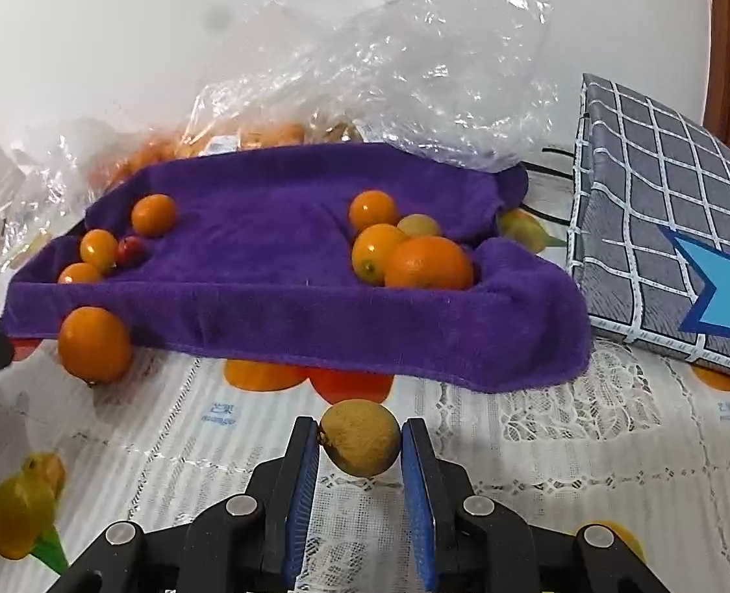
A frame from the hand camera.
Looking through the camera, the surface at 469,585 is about 6 centimeters away.
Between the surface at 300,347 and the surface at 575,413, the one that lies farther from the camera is the surface at 300,347.
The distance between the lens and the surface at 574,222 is 24 centimeters.
